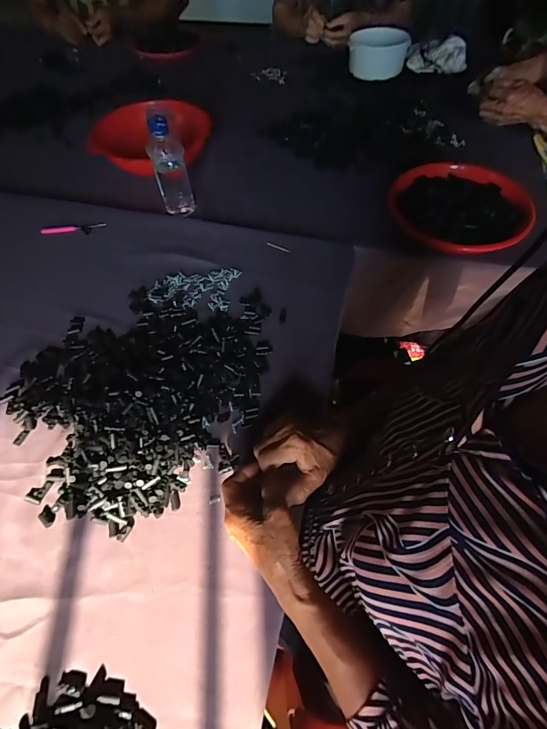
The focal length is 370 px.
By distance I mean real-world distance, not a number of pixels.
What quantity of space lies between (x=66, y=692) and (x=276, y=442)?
30.9 centimetres

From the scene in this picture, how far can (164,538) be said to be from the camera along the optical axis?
16.69 inches

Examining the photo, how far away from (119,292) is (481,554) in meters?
0.603

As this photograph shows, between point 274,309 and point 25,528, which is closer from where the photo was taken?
point 25,528

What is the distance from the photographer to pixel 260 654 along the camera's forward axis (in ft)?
1.211

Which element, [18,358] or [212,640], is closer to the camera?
[212,640]

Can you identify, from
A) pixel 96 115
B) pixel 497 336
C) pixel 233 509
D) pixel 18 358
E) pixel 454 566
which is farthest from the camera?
pixel 96 115

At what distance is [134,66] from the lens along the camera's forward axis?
1.108 meters

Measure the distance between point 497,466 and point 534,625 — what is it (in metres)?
0.072

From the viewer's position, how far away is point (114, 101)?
1005 millimetres

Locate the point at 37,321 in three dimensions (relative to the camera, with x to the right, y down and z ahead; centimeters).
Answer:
(-38.0, -6.8, 59.5)

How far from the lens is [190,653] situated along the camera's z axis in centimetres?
37.2

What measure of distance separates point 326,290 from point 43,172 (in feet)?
2.921

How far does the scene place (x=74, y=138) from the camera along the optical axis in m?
0.968

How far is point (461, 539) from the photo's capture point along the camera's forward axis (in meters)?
0.211

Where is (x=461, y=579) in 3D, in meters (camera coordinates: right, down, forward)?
(0.106, 0.120, 0.207)

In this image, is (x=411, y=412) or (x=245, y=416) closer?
(x=411, y=412)

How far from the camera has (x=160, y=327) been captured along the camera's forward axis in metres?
0.579

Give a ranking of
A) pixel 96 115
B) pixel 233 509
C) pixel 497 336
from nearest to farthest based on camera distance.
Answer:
pixel 497 336
pixel 233 509
pixel 96 115

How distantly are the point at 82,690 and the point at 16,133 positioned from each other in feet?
3.851

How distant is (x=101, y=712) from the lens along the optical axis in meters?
0.341

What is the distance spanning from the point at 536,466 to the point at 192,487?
373mm

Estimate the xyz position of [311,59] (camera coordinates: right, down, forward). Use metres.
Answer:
(0.115, -0.925, 1.121)
